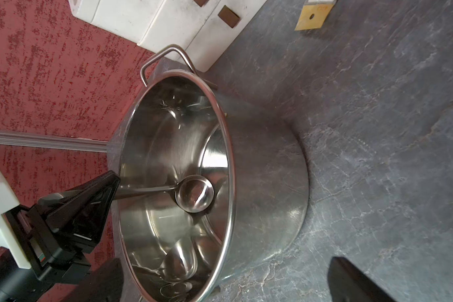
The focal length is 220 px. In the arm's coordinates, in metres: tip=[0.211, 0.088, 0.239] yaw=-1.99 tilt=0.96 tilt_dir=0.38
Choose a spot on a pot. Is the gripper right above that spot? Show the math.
Pot: pixel (192, 131)
Where the gripper would land: (369, 216)
Offset right in the image ≈ -0.251 m
Offset up in the image ≈ 0.121 m
Image right, in the arm's axes = (cos(yaw), sin(yaw)) = (cos(-1.99), sin(-1.99)) = (-0.407, -0.913)
Image up, in the arm's axes = (-sin(yaw), cos(yaw)) = (0.913, -0.407)
Move = offset right * image right + offset up * image up = -0.251 * (-0.407, -0.913) + 0.121 * (0.913, -0.407) = (0.213, 0.180) m
Goal = tip + move = (0.211, 0.088) + (0.213, 0.180) = (0.424, 0.268) m
Length of the move = sqrt(0.213^2 + 0.180^2) = 0.279 m
Lined up (within 0.02 m)? 0.279 >= 0.02, so no
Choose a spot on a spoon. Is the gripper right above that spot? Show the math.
Spoon: pixel (194, 188)
Where the gripper would land: (369, 216)
Offset right in the image ≈ -0.254 m
Offset up in the image ≈ 0.025 m
Image right, in the arm's axes = (cos(yaw), sin(yaw)) = (cos(-1.99), sin(-1.99)) = (-0.407, -0.913)
Image up, in the arm's axes = (-sin(yaw), cos(yaw)) = (0.913, -0.407)
Move = offset right * image right + offset up * image up = -0.254 * (-0.407, -0.913) + 0.025 * (0.913, -0.407) = (0.126, 0.222) m
Goal = tip + move = (0.211, 0.088) + (0.126, 0.222) = (0.337, 0.310) m
Length of the move = sqrt(0.126^2 + 0.222^2) = 0.255 m
Lined up (within 0.02 m)? 0.255 >= 0.02, so no
